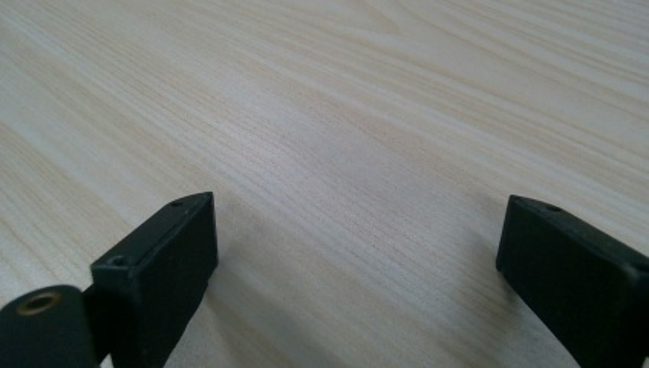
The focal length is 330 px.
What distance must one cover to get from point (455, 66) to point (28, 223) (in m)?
0.170

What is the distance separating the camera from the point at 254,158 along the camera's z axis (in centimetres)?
12.1

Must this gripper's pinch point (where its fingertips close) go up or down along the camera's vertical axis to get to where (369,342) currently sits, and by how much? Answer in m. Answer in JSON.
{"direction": "down", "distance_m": 0.038}

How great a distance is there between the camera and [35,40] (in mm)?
152

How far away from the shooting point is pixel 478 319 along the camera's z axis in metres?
0.096

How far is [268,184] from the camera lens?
116mm

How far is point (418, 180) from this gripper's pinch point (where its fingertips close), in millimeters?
26

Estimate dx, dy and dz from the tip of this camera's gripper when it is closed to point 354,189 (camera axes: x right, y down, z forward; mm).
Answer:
(2, -5, 3)

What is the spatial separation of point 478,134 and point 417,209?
4.1 centimetres

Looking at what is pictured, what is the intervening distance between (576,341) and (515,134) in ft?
0.267

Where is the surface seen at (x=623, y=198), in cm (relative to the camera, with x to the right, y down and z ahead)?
(10.2, 0.5, 11.3)

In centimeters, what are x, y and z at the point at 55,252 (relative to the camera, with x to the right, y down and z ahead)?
(-8.6, 2.2, 10.6)

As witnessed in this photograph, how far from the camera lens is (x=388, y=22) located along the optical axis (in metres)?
0.156

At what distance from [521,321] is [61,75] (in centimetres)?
19.5

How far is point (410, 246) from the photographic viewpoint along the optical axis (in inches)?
4.16

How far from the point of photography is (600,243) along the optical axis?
6.3 cm

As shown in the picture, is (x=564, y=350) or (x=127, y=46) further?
(x=127, y=46)

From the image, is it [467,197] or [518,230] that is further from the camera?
[467,197]

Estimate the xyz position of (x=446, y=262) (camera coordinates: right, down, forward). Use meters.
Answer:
(0.038, 0.025, 0.103)

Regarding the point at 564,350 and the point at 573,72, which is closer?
the point at 564,350

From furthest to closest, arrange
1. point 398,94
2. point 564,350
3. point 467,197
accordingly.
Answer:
point 398,94
point 467,197
point 564,350

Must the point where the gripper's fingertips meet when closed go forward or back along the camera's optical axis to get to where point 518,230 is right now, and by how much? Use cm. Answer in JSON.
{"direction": "back", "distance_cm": 3.2}

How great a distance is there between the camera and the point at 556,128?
0.415ft

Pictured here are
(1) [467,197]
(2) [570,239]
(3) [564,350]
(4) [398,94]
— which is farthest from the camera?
(4) [398,94]

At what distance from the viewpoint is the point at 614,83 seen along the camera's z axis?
13.7 centimetres

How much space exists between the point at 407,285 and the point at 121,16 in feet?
0.578

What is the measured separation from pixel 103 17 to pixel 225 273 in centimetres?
14.3
